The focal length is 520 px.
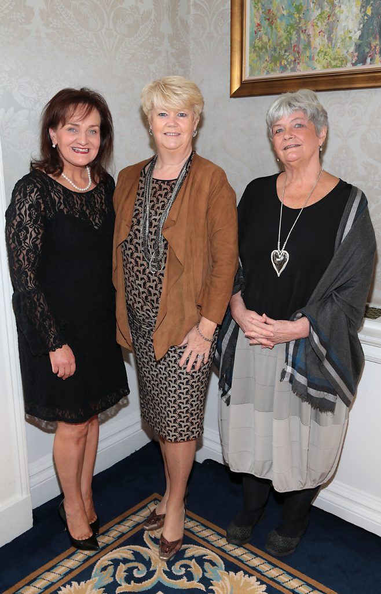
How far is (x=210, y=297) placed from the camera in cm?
184

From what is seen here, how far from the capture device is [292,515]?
214cm

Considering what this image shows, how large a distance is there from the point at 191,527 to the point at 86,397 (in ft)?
2.58

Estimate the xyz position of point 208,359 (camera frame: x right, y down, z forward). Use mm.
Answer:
(69, 239, 1984)

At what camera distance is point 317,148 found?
1875mm

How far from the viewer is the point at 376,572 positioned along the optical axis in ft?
6.68

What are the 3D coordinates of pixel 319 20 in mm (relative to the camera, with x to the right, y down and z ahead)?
(542, -1160, 2193)

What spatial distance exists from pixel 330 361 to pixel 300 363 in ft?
0.35

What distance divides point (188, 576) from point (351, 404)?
0.91m

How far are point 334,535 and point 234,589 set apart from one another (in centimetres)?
53

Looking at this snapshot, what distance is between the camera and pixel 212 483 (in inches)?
101

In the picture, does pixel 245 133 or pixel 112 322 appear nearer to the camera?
pixel 112 322

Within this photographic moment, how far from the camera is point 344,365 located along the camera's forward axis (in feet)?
6.08

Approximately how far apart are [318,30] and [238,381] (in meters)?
1.51

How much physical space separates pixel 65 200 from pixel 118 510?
1.43m

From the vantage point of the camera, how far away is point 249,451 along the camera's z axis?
6.86ft

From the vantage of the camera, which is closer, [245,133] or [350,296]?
[350,296]

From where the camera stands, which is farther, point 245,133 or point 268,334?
point 245,133

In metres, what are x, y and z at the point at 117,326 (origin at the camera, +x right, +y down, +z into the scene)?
(-0.28, 0.12, 2.02)

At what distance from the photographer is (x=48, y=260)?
1.82 meters

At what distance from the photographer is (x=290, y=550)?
6.95 ft
